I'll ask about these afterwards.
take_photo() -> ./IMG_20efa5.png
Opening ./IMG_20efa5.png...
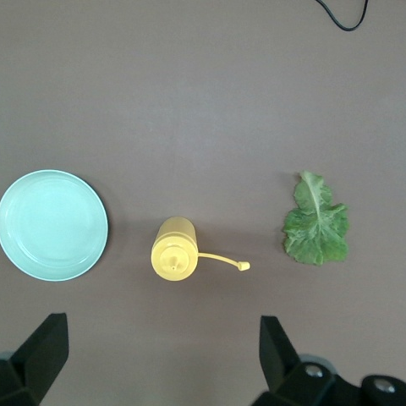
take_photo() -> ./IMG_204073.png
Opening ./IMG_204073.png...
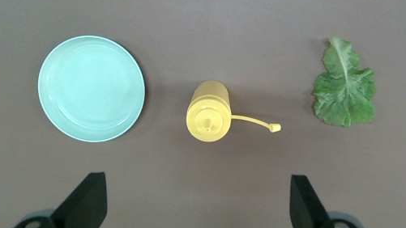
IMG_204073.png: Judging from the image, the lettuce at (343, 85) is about 16 cm long.
